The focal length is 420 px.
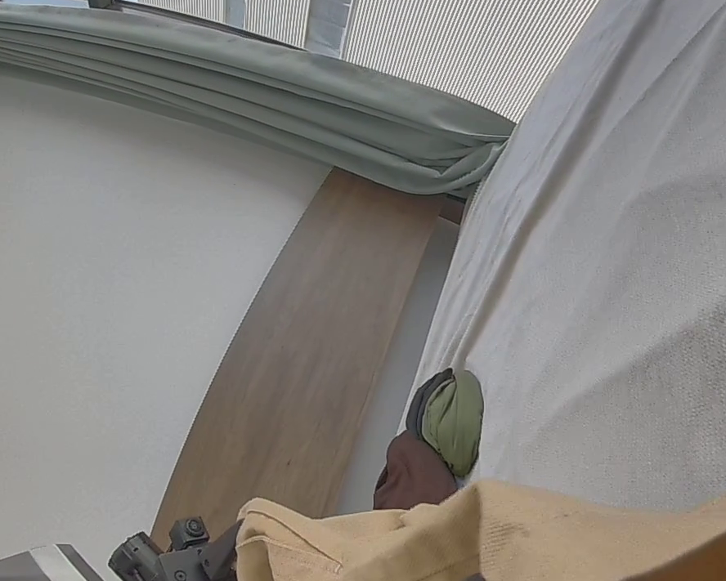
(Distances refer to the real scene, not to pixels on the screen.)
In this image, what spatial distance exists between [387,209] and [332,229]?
18.8 centimetres

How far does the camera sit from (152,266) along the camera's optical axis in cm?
127.0

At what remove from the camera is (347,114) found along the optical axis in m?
1.285

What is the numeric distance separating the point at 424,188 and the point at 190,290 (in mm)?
747

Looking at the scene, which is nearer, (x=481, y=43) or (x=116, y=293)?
(x=481, y=43)

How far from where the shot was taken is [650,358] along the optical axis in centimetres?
19.4

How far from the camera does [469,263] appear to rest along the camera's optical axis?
3.048 ft

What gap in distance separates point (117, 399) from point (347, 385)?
1.996 feet

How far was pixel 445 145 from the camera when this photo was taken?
1254mm

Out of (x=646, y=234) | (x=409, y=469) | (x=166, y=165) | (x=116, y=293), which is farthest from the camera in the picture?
(x=166, y=165)

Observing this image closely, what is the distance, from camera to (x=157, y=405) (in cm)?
106.8

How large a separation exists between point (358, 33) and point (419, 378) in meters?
1.002

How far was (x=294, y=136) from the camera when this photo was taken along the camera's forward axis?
138.9 centimetres

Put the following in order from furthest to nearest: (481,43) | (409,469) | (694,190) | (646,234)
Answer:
(481,43) → (409,469) → (646,234) → (694,190)

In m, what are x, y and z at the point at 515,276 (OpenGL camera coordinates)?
(0.196, 0.021, -0.532)

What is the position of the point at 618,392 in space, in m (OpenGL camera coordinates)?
(0.149, -0.059, -0.214)

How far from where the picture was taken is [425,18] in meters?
1.085

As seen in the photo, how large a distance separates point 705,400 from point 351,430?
3.094ft

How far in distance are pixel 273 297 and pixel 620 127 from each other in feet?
3.252

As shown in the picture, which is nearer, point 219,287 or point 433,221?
point 219,287

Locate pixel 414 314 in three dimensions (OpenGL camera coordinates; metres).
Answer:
(0.143, -0.066, -1.212)

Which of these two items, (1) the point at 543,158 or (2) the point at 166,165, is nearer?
(1) the point at 543,158

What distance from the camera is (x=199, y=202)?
139.8 centimetres
